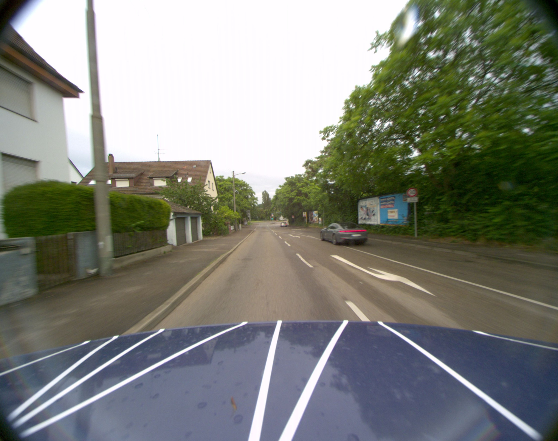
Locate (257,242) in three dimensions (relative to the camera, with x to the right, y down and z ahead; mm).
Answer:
(-1857, 1628, 15838)

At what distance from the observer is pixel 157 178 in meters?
28.2

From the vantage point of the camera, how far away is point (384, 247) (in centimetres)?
1124

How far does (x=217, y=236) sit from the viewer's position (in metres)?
22.4

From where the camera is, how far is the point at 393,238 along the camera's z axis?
13.8 m

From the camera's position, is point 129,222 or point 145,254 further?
point 145,254

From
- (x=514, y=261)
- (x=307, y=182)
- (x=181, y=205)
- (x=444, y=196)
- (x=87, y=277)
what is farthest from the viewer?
(x=307, y=182)

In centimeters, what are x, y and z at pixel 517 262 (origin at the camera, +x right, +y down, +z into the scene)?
(766, 128, 632)

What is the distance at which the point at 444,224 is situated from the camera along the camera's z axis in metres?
10.9

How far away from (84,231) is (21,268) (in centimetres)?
162

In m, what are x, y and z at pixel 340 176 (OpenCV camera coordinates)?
(4.24, -3.25, 13.76)

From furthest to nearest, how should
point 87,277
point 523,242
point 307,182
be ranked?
point 307,182
point 523,242
point 87,277

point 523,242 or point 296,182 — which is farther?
point 296,182

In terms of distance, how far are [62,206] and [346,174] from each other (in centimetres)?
1251

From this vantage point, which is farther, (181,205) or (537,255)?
(181,205)

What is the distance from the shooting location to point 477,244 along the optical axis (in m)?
8.94

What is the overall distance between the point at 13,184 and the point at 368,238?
14.4m

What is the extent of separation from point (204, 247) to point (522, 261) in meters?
14.7

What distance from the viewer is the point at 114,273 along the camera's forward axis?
6137 millimetres

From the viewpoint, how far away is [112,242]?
6190mm

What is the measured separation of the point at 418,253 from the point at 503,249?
2868mm

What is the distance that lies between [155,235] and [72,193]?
12.6ft

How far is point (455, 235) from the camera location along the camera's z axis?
979cm
